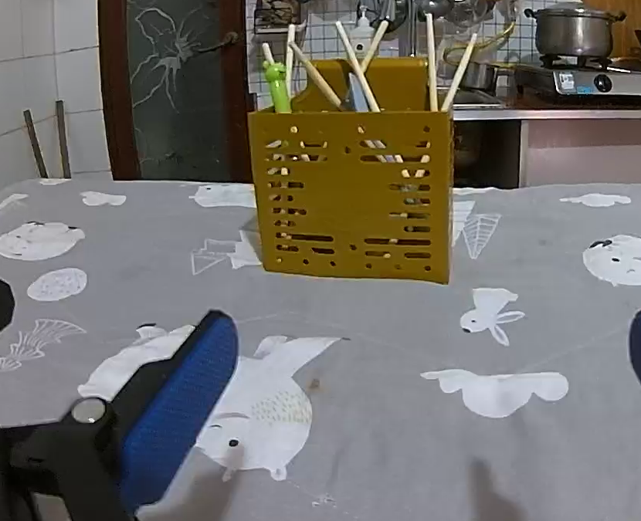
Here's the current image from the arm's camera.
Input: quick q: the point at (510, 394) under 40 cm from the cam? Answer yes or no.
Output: Yes
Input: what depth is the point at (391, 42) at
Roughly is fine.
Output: About 147 cm
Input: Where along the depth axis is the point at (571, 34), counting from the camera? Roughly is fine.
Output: About 109 cm
